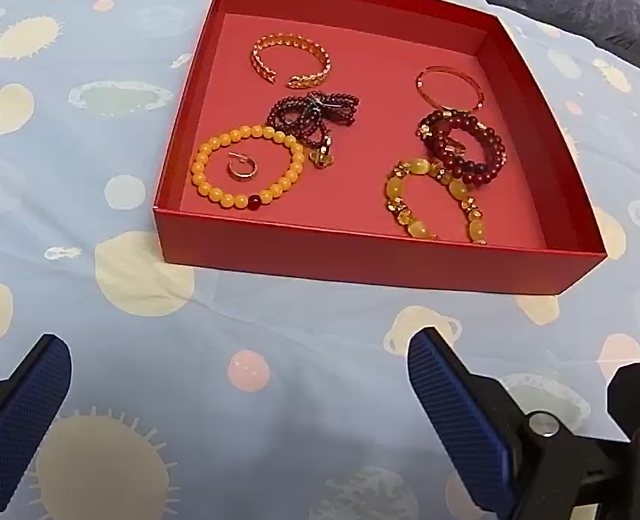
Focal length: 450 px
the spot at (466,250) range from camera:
7.9 in
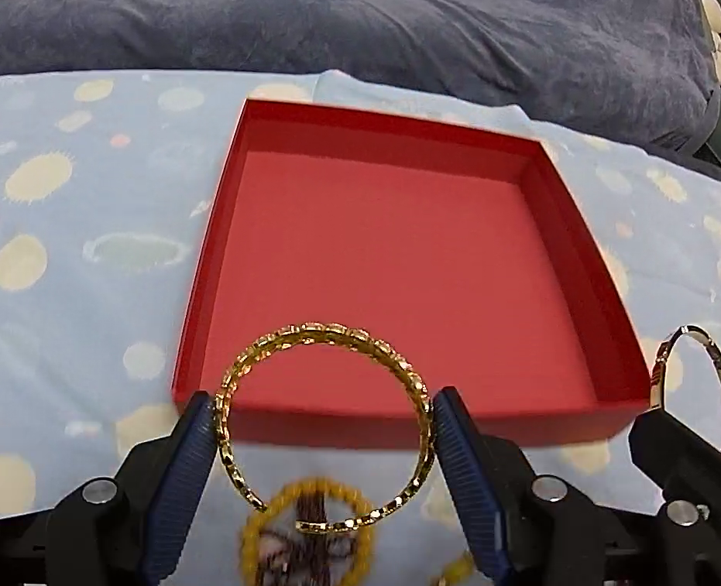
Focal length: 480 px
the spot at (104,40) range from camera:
27.7 in
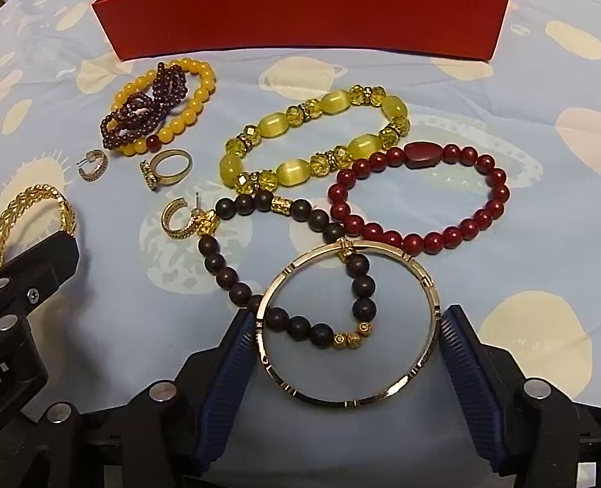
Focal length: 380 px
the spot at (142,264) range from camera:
5.7 in
